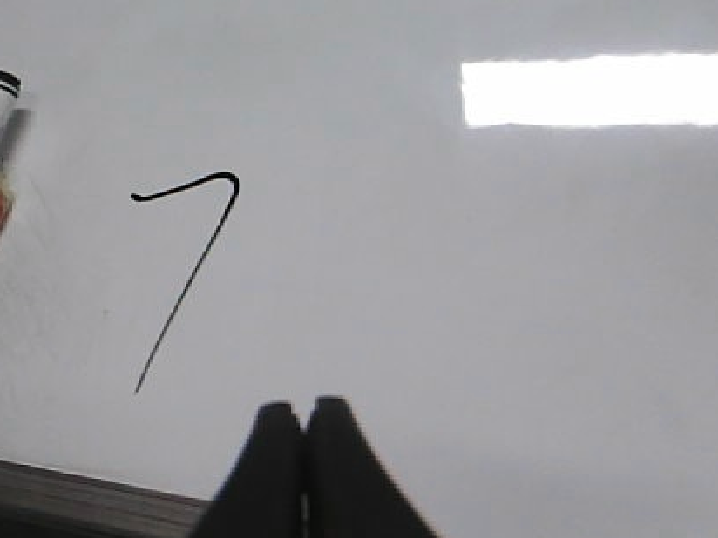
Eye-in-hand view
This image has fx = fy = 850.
Please compare the spot at column 133, row 319 and the spot at column 33, row 30 and say which is nearer to the camera.
A) the spot at column 133, row 319
B) the spot at column 33, row 30
A
is the spot at column 680, row 244 closer than 170 millimetres to the camera
A) No
B) Yes
A
Find the distance between the spot at column 642, row 180 and the camera.
A) 325 millimetres
B) 481 millimetres
C) 712 millimetres
A
Length of the straight line joining the spot at column 309, row 443 and the spot at column 33, row 30?
A) 821 millimetres
B) 191 millimetres
C) 92 millimetres
D) 396 millimetres
D
